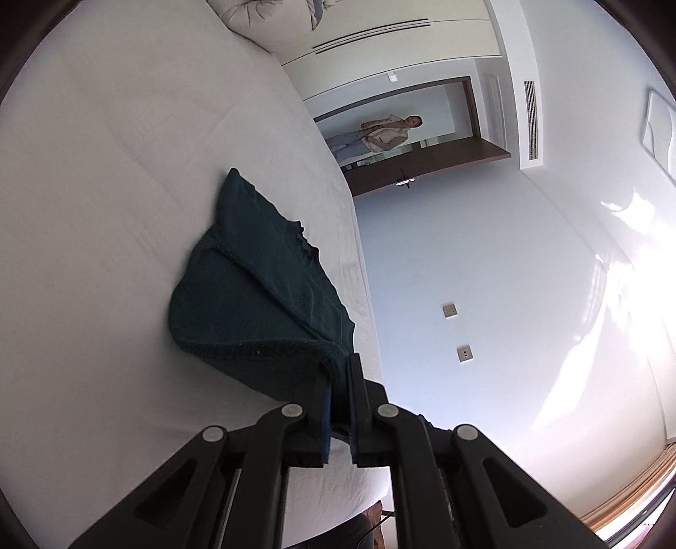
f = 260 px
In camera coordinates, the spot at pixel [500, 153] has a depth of 1943 millimetres.
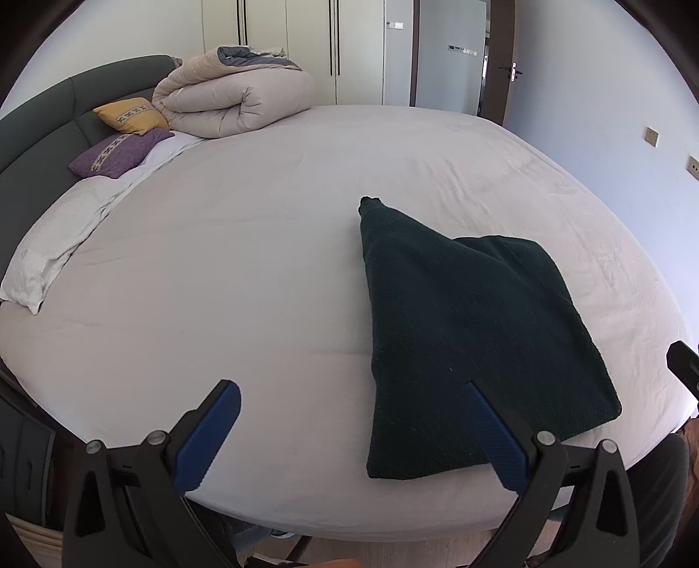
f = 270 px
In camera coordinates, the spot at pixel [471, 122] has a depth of 966 millimetres.
